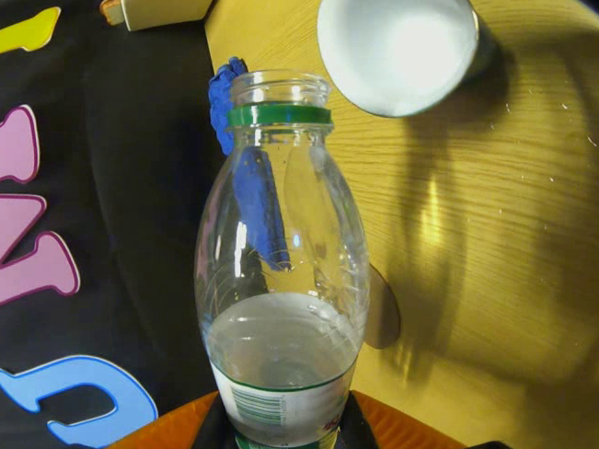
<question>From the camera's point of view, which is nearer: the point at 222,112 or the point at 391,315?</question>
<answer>point at 391,315</answer>
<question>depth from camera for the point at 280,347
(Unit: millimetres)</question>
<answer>77</answer>
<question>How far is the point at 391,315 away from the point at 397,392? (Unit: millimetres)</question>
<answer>103</answer>
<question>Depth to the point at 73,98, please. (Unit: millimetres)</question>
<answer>352</answer>
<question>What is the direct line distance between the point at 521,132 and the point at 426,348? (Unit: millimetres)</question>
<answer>173</answer>
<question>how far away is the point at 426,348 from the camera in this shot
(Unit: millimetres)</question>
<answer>183</answer>
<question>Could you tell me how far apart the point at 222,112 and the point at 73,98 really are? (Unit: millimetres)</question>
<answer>285</answer>
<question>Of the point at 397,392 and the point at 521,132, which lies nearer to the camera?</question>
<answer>point at 521,132</answer>
